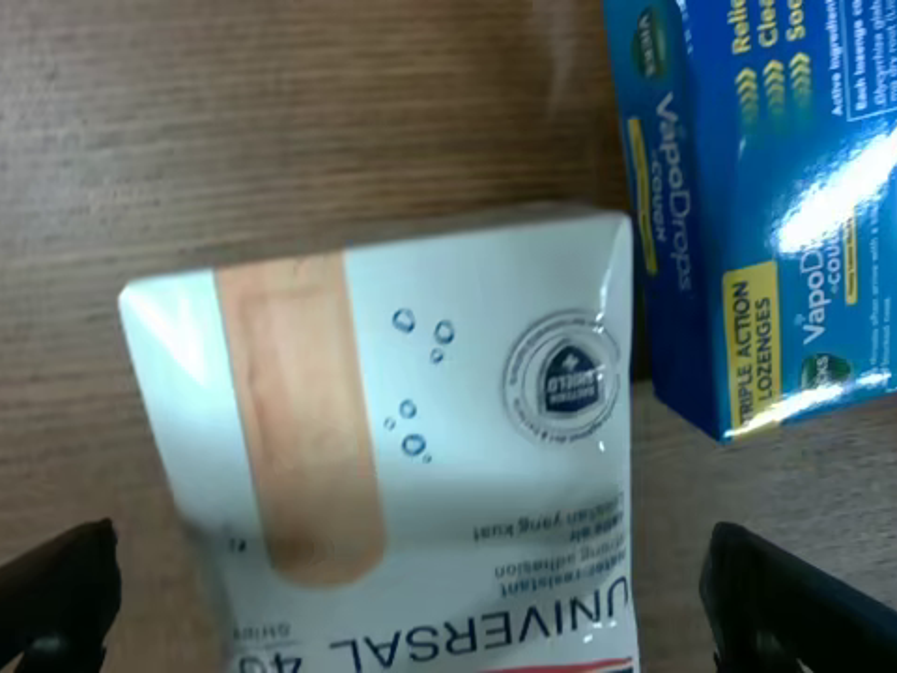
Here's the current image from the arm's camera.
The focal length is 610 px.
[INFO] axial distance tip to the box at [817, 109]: 38 millimeters
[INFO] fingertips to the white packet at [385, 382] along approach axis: 11 millimeters
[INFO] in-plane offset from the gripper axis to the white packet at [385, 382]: 4 millimeters to the left and 25 millimeters up
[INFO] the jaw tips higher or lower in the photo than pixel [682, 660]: higher
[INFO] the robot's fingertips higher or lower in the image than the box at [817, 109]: lower
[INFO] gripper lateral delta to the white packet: 4 millimeters to the left
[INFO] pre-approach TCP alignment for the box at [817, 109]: 69 millimeters to the right and 62 millimeters up
